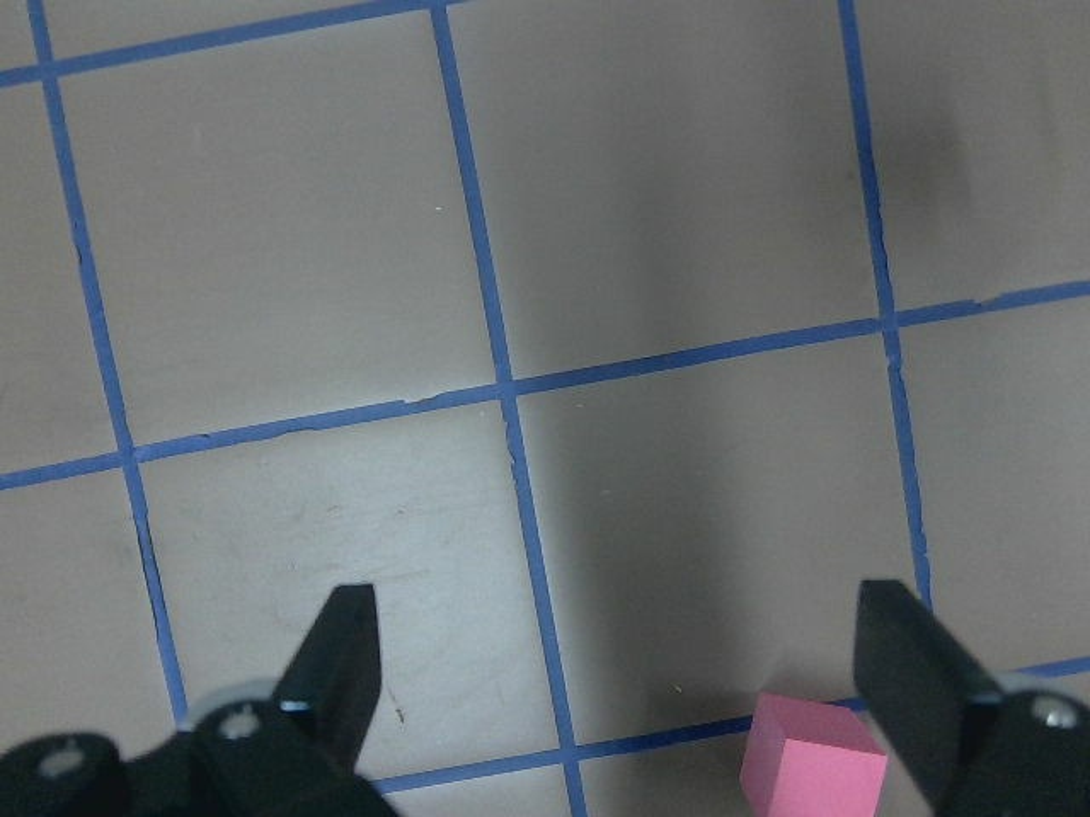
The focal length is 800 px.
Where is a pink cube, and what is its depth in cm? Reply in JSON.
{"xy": [814, 765], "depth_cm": 44.8}
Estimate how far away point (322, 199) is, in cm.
48.1
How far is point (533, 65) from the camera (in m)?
0.476
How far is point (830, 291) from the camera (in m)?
0.487
